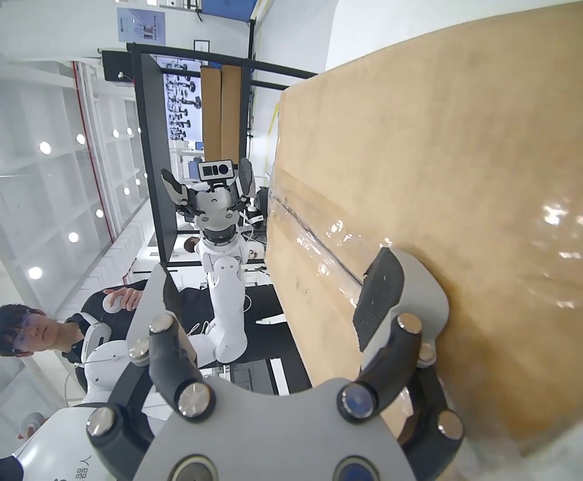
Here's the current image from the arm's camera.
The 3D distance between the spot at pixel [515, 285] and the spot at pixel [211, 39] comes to 474 cm.
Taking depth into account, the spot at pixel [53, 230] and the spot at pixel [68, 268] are 75 cm apart.
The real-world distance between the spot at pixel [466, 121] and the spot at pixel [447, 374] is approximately 10 cm.
